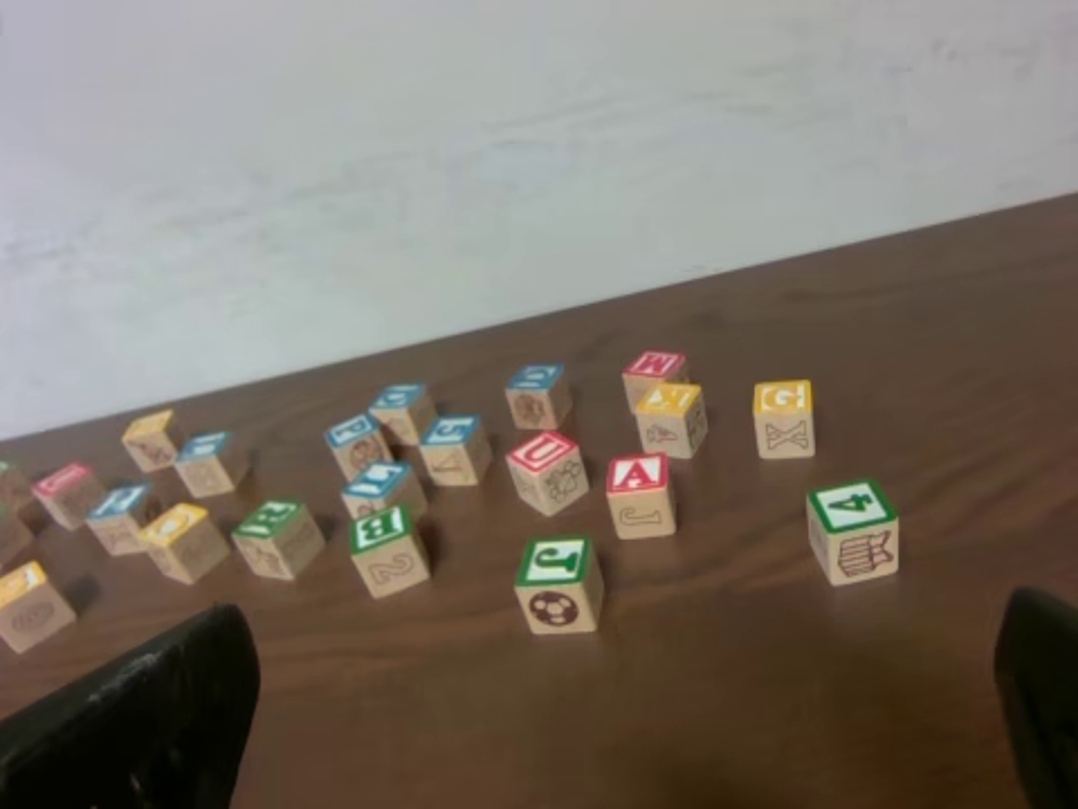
What does the block near column 852, row 513 measure across, in inches?

1.4 inches.

Distance from camera: which is greater, the block near column 852, row 513 or the cube near column 28, row 614?

The cube.

Estimate the distance that separates the block near column 852, row 513 and the cube near column 28, row 614. I need it in inches.

16.6 inches.

